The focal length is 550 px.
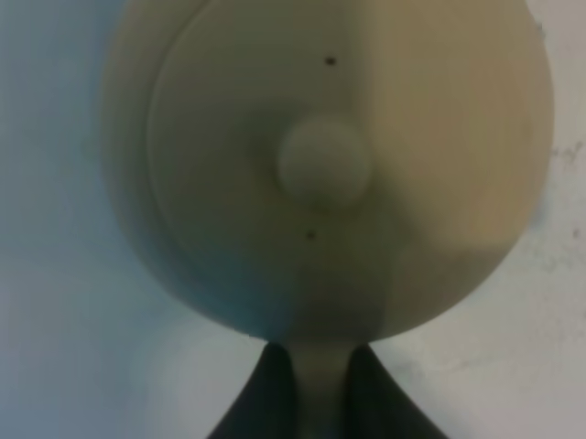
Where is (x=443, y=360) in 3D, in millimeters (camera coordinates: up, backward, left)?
(-44, -177, -46)

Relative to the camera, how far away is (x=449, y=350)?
0.580ft

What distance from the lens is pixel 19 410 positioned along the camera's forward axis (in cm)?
17.9

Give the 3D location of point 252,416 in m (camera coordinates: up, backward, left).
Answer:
(-0.031, -0.090, 0.007)

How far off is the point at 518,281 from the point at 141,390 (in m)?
0.123

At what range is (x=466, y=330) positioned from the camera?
0.575 ft

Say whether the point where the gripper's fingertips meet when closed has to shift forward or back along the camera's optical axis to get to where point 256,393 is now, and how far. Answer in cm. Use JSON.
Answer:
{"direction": "back", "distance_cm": 2.6}

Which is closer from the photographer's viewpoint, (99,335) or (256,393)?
(256,393)

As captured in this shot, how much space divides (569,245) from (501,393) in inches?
2.04

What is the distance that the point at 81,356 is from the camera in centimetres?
17.5

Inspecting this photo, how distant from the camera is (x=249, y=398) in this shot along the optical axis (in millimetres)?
96

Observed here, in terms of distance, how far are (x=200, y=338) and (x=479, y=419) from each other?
0.094 meters

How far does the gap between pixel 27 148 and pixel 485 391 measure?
15.8cm

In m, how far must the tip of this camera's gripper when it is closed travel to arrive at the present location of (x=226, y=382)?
0.064

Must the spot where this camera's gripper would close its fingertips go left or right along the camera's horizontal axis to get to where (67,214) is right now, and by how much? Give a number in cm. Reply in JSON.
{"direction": "left", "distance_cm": 7.1}

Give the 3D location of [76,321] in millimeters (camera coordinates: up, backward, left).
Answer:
(-30, -173, 68)

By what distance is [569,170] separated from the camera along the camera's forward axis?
0.162m

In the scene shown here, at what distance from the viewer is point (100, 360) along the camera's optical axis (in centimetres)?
17.6

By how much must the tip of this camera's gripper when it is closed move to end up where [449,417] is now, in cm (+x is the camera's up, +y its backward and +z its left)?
(-3.3, -5.7, -4.5)

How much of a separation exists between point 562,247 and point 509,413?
0.186ft

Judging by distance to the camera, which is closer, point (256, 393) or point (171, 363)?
point (256, 393)

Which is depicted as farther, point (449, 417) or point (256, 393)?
point (449, 417)

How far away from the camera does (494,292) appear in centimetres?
17.2

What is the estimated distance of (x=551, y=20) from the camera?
0.498 ft
